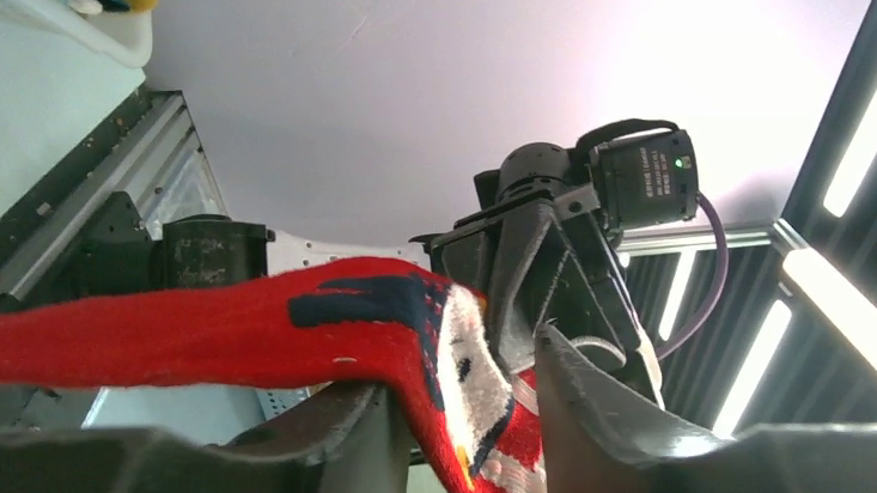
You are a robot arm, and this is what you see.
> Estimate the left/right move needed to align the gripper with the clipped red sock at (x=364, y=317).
27 millimeters to the left
